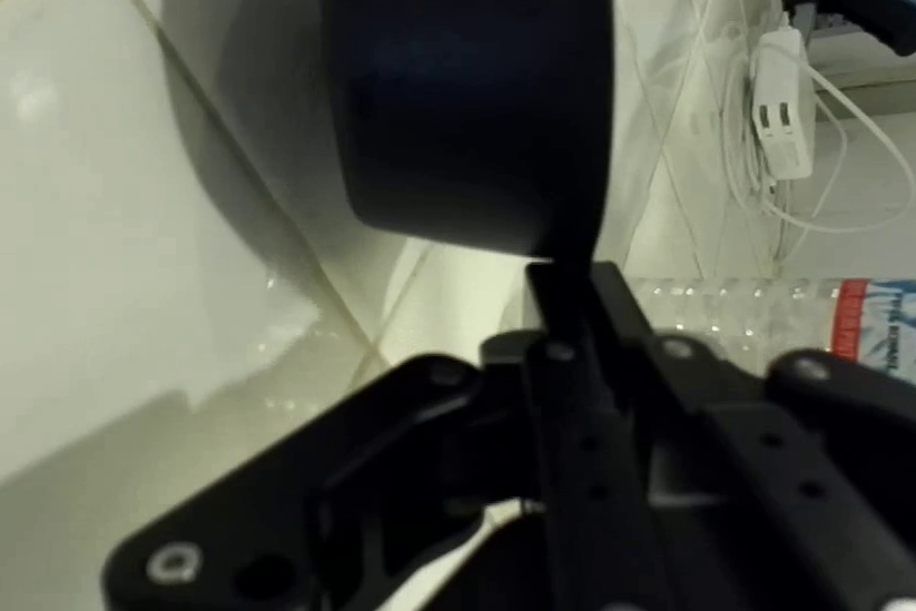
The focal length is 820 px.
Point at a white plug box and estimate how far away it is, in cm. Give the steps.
Position in the image: (784, 91)
Endpoints: (782, 179), (786, 27)
Apparent size = √((786 − 782)² + (179 − 27)²) = 152 px
True size ≈ 11.3 cm
Depth = focal length × true size ÷ apparent size = 820 × 11.3 ÷ 152 = 61.0 cm
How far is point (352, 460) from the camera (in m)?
0.101
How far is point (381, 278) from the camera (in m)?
0.211
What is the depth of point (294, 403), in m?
0.183
